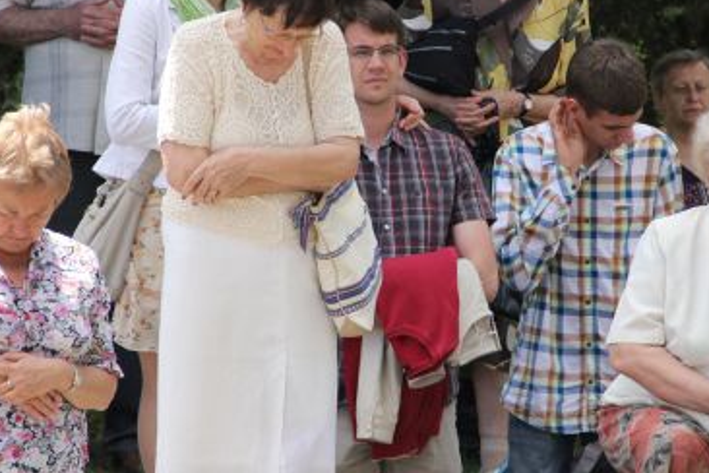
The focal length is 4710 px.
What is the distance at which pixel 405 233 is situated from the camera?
14.9 metres

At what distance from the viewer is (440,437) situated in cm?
1494

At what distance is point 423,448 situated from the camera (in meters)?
14.9

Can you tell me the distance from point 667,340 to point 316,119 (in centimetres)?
135

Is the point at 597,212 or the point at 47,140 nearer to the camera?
the point at 47,140

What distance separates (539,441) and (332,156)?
299 centimetres

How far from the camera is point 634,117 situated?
1510 cm

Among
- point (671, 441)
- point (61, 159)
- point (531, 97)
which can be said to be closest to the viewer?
point (61, 159)

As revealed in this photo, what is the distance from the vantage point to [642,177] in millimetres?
15264

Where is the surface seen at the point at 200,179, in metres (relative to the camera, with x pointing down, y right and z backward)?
(-0.15, -0.40, -12.24)

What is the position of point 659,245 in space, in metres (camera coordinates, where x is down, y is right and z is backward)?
(0.03, 0.88, -13.56)

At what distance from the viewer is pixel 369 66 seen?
1471 cm

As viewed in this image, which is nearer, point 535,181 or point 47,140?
point 47,140

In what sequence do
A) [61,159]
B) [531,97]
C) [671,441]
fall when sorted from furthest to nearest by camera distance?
[531,97], [671,441], [61,159]

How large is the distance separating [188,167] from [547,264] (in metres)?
3.12

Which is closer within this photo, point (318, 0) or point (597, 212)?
point (318, 0)

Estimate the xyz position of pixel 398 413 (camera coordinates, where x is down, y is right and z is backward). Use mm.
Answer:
(549, 135, -14600)

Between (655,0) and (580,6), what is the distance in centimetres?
546

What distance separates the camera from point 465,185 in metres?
15.1

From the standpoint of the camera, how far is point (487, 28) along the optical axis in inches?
655

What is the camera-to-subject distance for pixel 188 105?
12423 mm

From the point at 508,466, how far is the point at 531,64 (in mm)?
1775

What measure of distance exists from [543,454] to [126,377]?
252 centimetres
